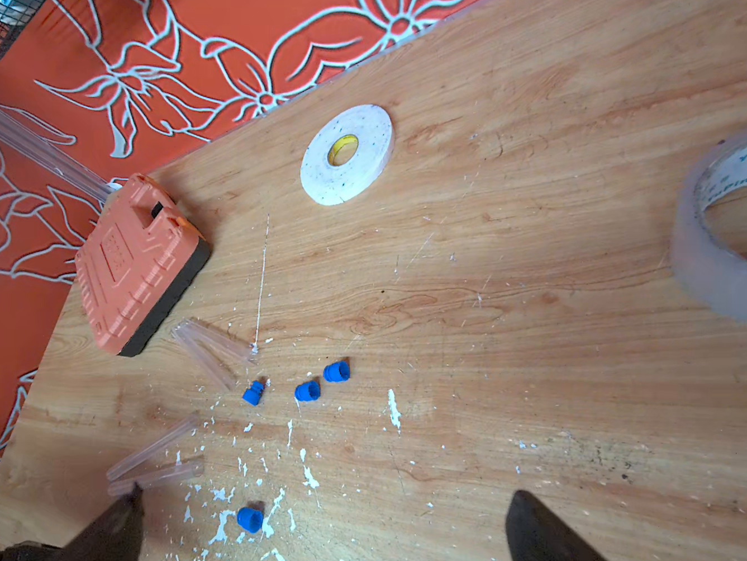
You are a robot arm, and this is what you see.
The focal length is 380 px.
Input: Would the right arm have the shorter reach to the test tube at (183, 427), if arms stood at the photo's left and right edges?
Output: No
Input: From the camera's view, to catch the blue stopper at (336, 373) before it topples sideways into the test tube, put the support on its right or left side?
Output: Left
